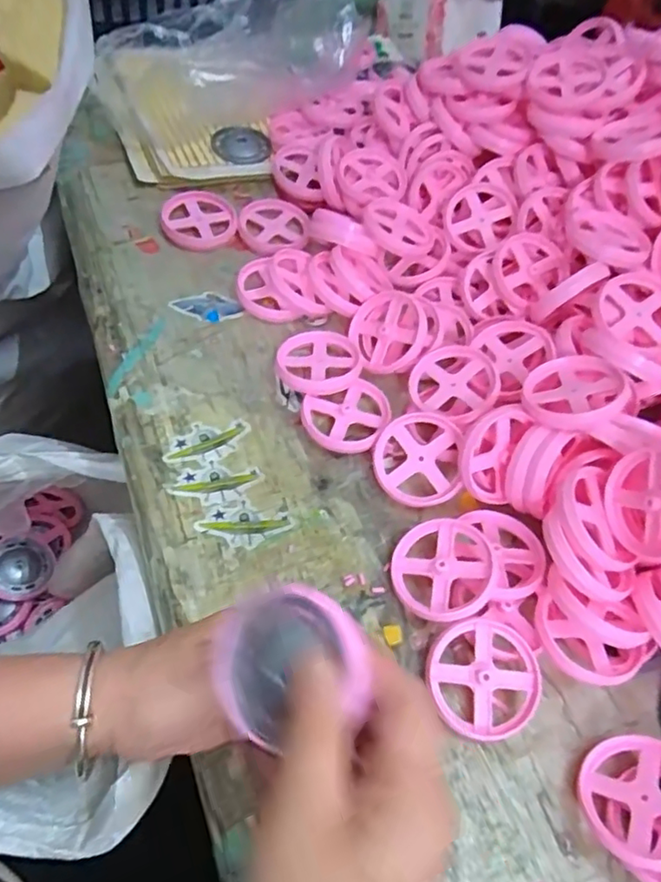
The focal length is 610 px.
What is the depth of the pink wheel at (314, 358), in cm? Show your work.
Endpoints: (275, 362), (362, 363)
Physical size ≈ 6.6 cm
Size in pixels = √((362 − 275)² + (363 − 362)²) = 87 px
Distance from the camera = focal length × physical size ÷ size in pixels = 610 × 6.6 ÷ 87 = 46.3 cm
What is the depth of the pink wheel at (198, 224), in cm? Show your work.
Endpoints: (159, 222), (237, 222)
Physical size ≈ 6.9 cm
Size in pixels = 237 − 159 = 78 px
Distance from the camera = focal length × physical size ÷ size in pixels = 610 × 6.9 ÷ 78 = 54.0 cm
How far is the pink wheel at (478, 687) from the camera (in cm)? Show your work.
Endpoints: (483, 617), (483, 742)
Physical size ≈ 7.3 cm
Size in pixels = 742 − 617 = 125 px
Distance from the camera = focal length × physical size ÷ size in pixels = 610 × 7.3 ÷ 125 = 35.6 cm
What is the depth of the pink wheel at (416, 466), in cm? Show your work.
Endpoints: (416, 411), (416, 508)
Physical size ≈ 6.7 cm
Size in pixels = 508 − 411 = 97 px
Distance from the camera = focal length × physical size ÷ size in pixels = 610 × 6.7 ÷ 97 = 42.1 cm
